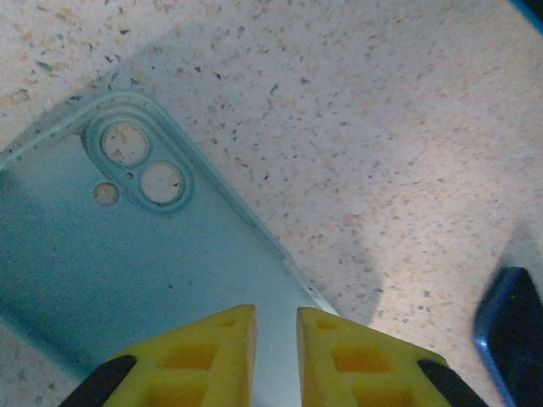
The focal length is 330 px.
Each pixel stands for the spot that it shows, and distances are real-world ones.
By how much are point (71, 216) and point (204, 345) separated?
0.213 feet

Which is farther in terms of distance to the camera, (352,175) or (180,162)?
(352,175)

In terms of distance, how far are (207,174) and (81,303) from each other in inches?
2.36

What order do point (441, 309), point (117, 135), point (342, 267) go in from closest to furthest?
point (117, 135) < point (342, 267) < point (441, 309)

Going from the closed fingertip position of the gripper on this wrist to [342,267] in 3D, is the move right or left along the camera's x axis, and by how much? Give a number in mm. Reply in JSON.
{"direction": "right", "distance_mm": 32}

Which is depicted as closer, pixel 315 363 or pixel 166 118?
pixel 315 363

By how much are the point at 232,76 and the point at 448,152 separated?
0.494ft

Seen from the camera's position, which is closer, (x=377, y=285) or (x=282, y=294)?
(x=282, y=294)

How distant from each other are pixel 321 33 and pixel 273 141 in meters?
0.07

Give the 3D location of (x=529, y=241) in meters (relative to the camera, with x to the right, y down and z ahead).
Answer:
(0.199, 0.030, 0.253)

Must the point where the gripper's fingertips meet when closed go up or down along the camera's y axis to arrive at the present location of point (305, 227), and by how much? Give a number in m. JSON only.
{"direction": "up", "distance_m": 0.023}

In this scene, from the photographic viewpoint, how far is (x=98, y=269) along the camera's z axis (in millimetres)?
106

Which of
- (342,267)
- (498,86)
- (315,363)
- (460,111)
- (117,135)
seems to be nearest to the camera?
(315,363)

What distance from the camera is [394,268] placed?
175 millimetres

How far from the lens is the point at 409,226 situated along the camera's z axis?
0.18 metres

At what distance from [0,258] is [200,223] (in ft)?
0.20

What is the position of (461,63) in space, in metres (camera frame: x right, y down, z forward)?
(0.134, -0.099, 0.230)

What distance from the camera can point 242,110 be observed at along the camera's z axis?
0.14 metres

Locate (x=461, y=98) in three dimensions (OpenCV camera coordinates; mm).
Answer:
(131, -72, 225)

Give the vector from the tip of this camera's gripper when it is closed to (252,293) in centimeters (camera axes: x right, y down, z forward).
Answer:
(-0.9, 0.2, 3.9)

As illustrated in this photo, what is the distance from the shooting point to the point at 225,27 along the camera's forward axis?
0.14 meters

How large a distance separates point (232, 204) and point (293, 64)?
7.5 centimetres

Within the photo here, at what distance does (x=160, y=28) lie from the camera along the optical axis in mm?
125

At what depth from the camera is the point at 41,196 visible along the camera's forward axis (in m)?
0.10

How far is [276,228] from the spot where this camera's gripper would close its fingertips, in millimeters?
53

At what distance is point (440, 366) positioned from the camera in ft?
0.20

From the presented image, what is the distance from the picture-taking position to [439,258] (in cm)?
19.5
